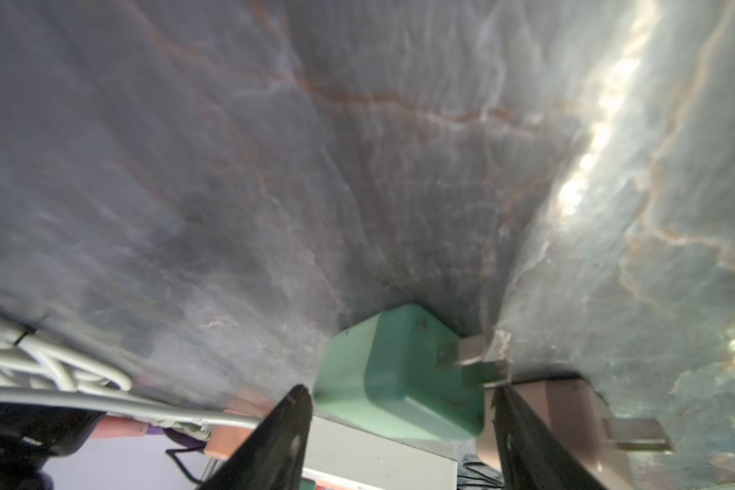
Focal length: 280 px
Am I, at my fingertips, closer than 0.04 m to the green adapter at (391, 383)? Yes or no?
yes

